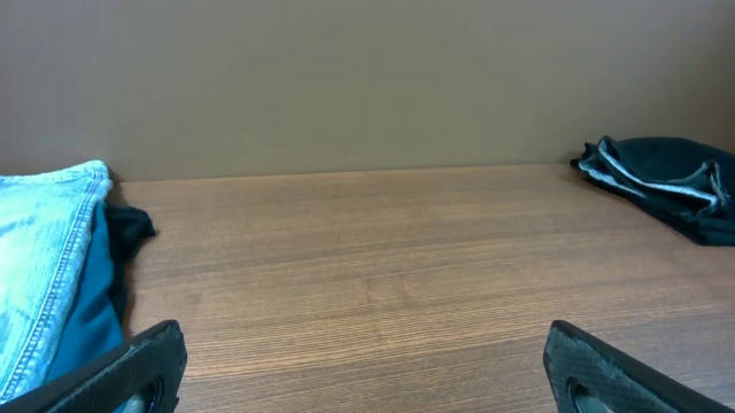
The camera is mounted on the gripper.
Are my fingertips within 90 centimetres of the shorts seen at (41, 252)?
Answer: yes
